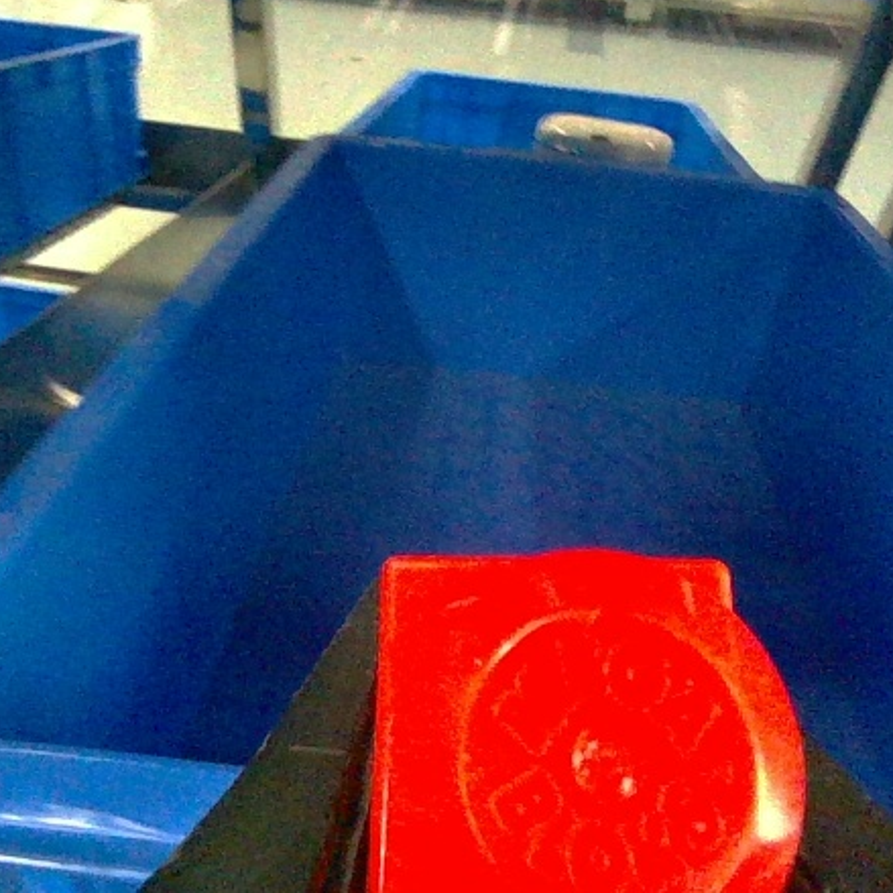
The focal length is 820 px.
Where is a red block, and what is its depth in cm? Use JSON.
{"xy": [588, 735], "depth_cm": 6.4}
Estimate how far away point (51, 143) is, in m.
0.825
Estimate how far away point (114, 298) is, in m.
0.673
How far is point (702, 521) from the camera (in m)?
0.515
